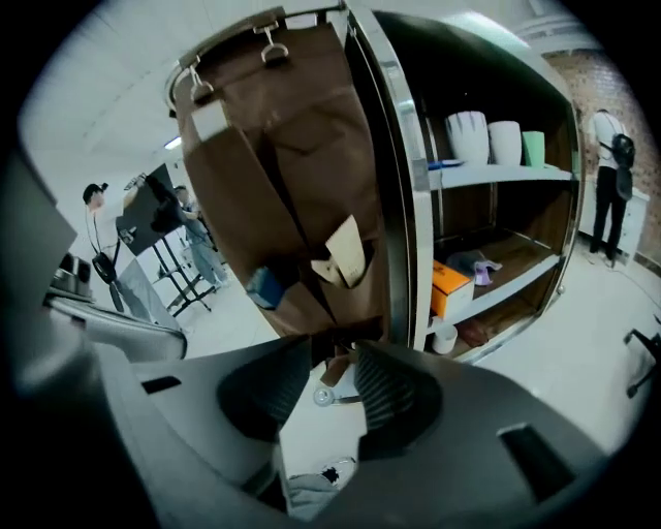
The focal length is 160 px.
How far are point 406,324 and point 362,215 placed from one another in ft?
0.786

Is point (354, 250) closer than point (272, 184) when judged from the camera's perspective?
No

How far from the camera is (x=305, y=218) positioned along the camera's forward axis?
0.192 m

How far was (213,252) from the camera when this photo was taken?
6.406 feet

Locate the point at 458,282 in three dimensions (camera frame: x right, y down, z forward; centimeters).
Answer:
(26.5, 4.1, 27.5)

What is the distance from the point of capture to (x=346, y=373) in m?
0.514

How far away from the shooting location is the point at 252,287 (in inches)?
6.45

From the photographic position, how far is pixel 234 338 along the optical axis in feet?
3.573

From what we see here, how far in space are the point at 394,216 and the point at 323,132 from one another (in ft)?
0.452

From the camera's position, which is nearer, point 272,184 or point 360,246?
point 272,184

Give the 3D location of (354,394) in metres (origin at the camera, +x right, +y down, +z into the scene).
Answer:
(0.079, 0.458, 0.446)

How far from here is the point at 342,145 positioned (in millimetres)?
132

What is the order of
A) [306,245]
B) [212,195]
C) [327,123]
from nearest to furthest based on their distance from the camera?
[327,123] < [212,195] < [306,245]

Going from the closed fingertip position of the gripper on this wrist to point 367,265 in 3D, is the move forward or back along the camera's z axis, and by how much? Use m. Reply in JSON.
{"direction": "forward", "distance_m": 0.104}

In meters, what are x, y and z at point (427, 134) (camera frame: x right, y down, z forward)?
(0.373, -0.505, 0.452)

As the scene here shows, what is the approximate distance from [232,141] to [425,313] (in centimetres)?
34.2

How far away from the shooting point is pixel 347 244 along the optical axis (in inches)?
7.00

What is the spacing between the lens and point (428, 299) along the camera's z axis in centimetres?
22.2

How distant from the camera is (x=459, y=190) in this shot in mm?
524

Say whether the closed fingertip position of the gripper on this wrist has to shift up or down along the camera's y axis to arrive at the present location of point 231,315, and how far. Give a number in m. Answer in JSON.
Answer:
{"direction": "down", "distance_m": 0.486}

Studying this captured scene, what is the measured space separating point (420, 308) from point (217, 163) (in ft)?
1.087

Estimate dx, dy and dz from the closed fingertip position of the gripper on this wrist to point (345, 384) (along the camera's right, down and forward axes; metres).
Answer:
(0.055, 0.390, 0.373)

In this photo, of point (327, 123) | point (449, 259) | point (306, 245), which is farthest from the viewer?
point (449, 259)

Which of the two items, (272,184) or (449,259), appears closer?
(272,184)

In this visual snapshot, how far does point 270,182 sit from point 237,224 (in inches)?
2.95

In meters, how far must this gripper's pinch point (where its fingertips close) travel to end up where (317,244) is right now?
0.142

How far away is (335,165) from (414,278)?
7.38 inches
